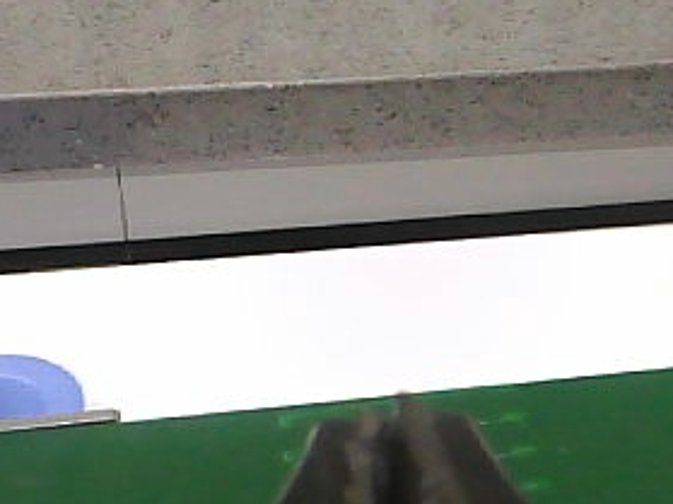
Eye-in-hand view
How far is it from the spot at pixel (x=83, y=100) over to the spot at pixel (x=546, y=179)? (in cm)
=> 23 cm
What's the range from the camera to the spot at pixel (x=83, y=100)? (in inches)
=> 21 in
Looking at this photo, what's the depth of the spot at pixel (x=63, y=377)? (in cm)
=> 47 cm
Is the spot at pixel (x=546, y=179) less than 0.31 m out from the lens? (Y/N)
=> N
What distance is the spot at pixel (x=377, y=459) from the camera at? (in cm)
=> 11 cm
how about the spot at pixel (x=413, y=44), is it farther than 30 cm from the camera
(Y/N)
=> Y
